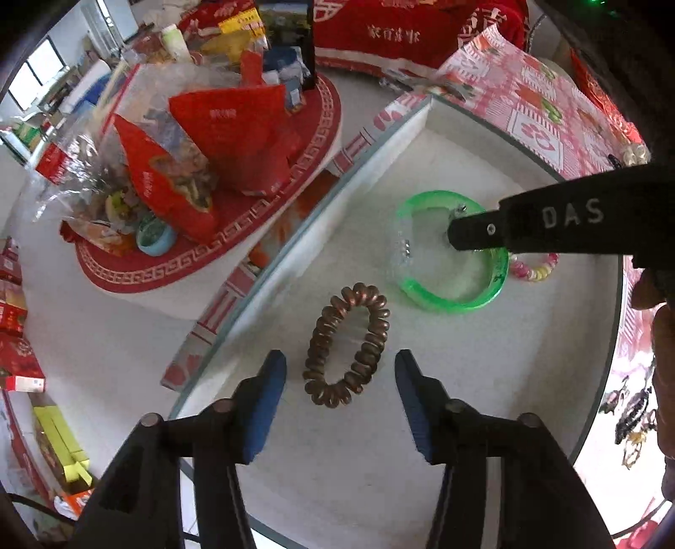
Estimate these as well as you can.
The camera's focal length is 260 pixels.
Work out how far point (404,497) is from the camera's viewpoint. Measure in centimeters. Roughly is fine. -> around 11 cm
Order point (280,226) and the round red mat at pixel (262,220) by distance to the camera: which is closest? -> point (280,226)
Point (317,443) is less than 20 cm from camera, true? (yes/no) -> yes
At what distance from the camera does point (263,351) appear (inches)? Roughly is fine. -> around 5 in
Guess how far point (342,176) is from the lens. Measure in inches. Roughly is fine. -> around 5 in
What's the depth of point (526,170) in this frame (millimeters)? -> around 154 mm
